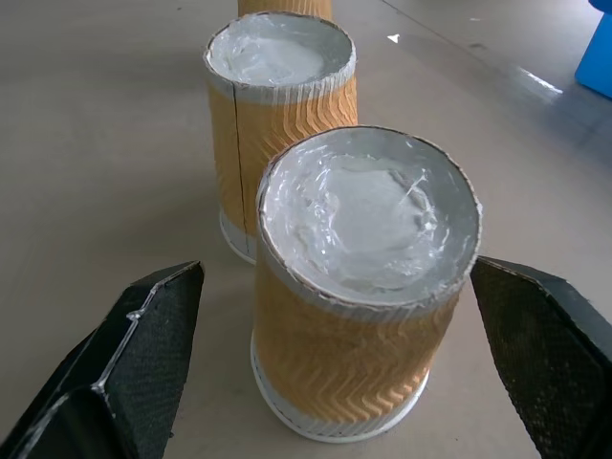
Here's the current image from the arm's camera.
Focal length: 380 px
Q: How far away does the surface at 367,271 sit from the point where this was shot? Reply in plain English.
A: The camera is 8.0 centimeters from the surface at 367,271.
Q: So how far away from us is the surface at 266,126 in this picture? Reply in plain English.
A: Approximately 12.5 centimeters.
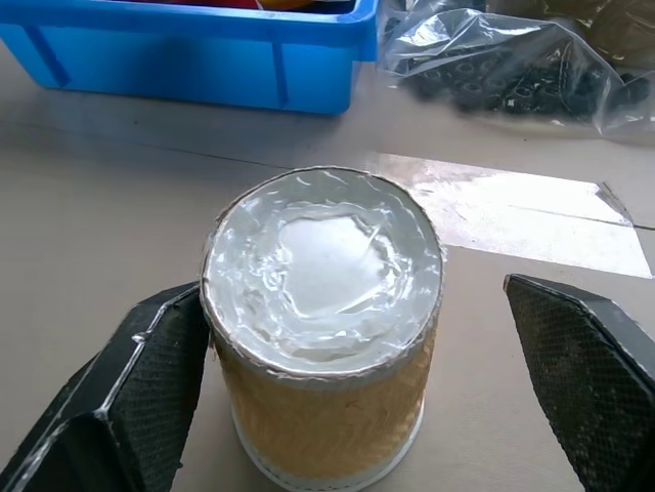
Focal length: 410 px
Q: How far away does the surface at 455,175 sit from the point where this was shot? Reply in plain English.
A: The camera is 21.2 centimeters from the surface at 455,175.
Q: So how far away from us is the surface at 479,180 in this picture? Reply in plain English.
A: Approximately 21.0 centimeters.
